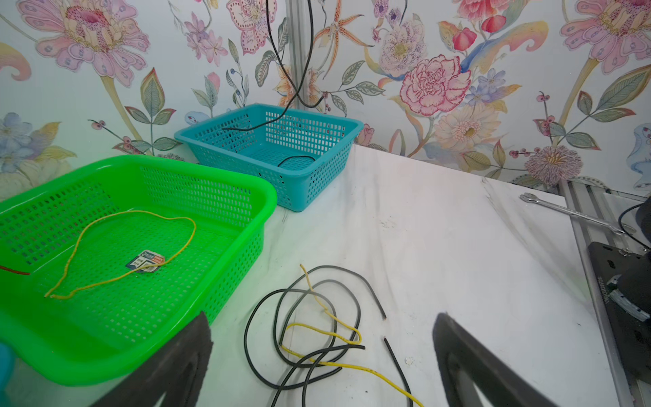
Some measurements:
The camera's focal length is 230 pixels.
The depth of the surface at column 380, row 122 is 69cm.
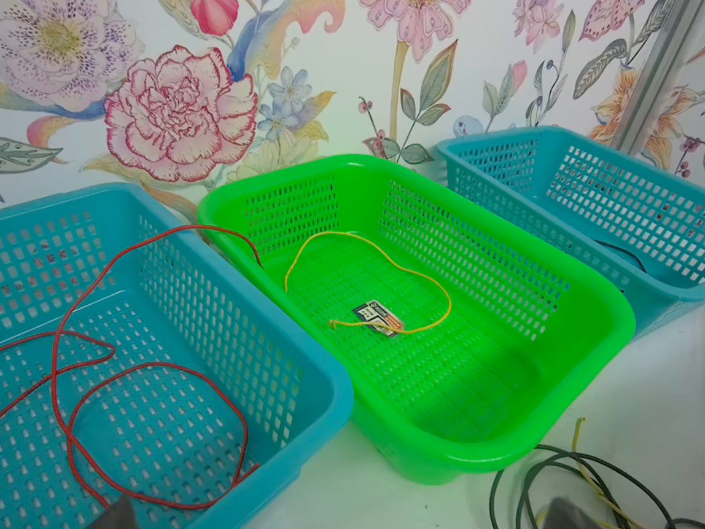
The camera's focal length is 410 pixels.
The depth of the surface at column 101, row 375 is 36cm.
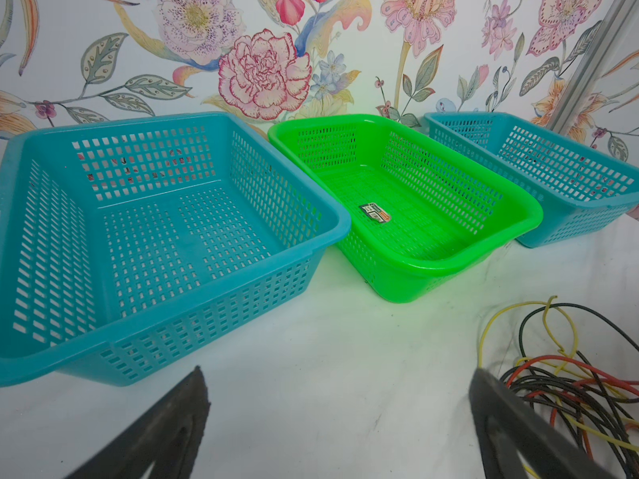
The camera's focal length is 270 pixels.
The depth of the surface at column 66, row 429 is 22cm.
